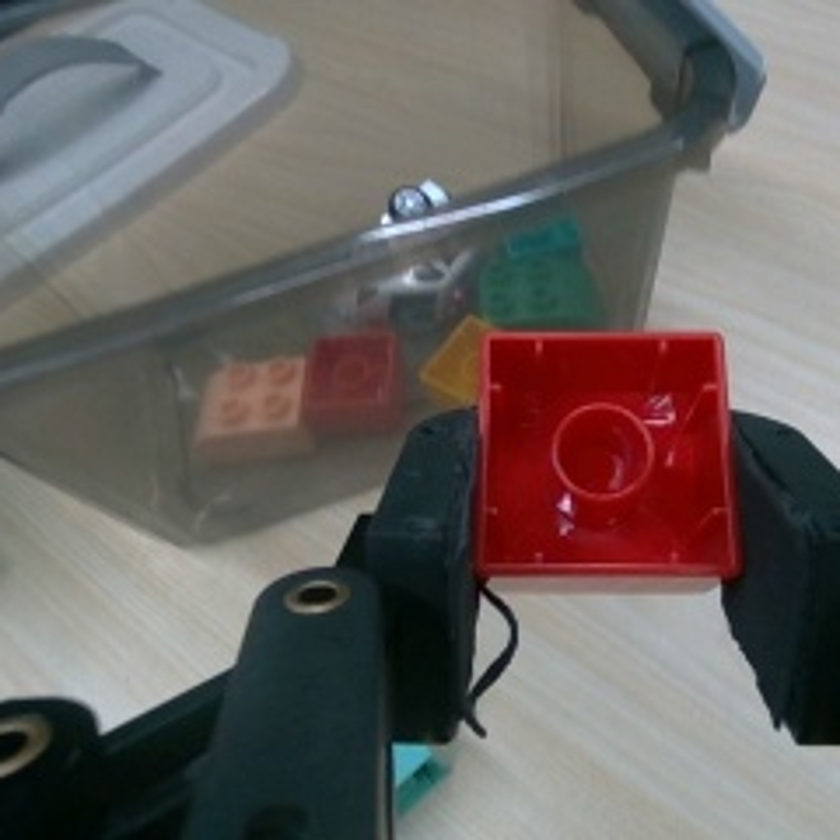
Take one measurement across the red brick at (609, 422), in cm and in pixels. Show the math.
Actual span ≈ 3.1 cm
Edge pixels: (609, 334), (609, 572)
Apparent span = 572 − 334 = 238 px
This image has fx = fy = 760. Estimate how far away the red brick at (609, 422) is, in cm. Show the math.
Depth = focal length × actual span ÷ apparent span = 760 × 3.1 ÷ 238 = 9.9 cm
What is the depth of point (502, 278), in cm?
20.5
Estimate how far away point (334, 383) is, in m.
0.215
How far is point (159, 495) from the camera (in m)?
0.234
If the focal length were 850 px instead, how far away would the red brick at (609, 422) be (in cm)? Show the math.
Depth = focal length × actual span ÷ apparent span = 850 × 3.1 ÷ 238 = 11.1 cm
